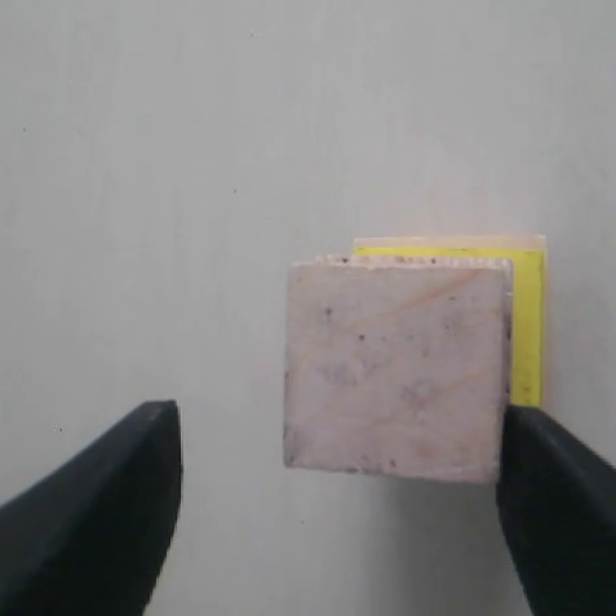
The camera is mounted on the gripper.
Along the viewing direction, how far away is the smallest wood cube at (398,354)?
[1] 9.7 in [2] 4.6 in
[2] 4.6 in
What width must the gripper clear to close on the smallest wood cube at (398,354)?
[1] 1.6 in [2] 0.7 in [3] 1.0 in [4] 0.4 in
[1] 1.6 in
